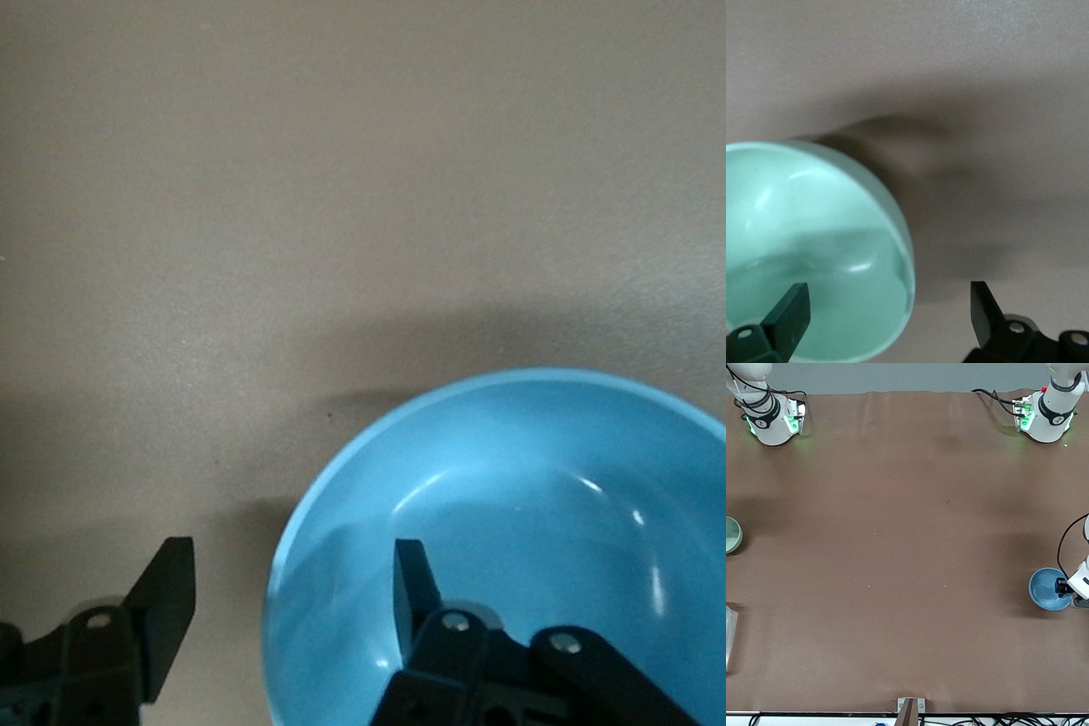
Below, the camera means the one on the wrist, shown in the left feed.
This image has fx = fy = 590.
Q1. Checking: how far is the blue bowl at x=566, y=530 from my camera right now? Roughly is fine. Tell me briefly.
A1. Its depth is about 183 millimetres.

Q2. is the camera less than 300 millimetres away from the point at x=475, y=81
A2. Yes

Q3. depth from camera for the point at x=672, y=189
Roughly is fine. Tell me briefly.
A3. Somewhere near 195 millimetres.

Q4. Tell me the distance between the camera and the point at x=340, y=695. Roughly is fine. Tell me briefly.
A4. Close to 156 millimetres.

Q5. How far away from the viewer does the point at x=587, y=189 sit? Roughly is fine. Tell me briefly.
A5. Close to 194 millimetres.

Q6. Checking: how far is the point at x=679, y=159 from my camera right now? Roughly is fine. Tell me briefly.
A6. Approximately 195 millimetres.

